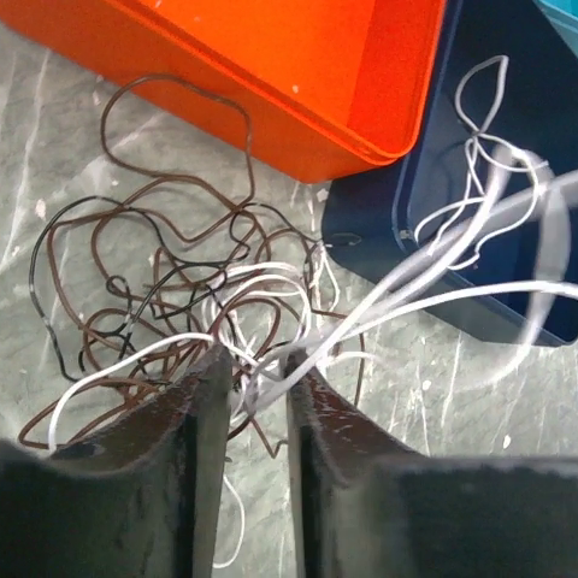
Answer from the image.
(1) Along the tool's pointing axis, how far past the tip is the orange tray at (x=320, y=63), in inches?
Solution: about 7.6 in
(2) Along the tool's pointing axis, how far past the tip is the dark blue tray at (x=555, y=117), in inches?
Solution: about 10.4 in
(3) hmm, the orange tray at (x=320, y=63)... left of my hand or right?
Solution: right
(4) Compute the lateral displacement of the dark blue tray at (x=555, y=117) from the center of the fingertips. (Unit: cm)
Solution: 21.0 cm to the right
